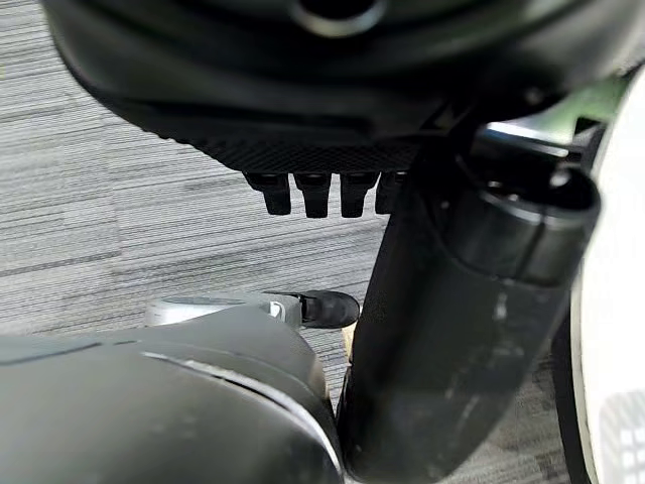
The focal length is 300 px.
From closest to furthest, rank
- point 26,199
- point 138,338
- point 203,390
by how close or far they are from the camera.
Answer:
point 203,390, point 138,338, point 26,199

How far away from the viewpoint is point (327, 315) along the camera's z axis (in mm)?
545

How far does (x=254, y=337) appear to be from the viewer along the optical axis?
0.13m

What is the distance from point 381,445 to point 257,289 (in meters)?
0.52

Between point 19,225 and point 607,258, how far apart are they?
0.84m

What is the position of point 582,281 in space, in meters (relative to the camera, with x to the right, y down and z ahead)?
(0.191, 0.022, 0.241)

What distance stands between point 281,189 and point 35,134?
720mm

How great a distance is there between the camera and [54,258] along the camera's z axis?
0.54 m

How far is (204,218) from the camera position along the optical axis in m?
0.58

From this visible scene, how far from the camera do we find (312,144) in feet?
0.21

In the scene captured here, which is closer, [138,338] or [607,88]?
[607,88]

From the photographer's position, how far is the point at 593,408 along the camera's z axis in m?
0.23

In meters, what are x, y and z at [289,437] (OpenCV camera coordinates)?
(-0.011, 0.042, 0.071)

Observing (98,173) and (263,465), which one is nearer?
(263,465)

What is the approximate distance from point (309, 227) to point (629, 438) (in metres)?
0.50

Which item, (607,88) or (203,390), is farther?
(203,390)

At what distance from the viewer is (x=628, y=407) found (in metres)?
0.23

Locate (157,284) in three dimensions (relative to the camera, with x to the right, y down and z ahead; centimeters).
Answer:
(-32.5, 5.6, 55.0)

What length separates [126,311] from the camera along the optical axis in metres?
0.54

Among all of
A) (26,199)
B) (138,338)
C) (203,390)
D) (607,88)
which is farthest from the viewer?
(26,199)

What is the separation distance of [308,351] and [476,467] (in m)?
0.60

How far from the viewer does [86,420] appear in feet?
0.18

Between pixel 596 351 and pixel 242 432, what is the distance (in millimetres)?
278
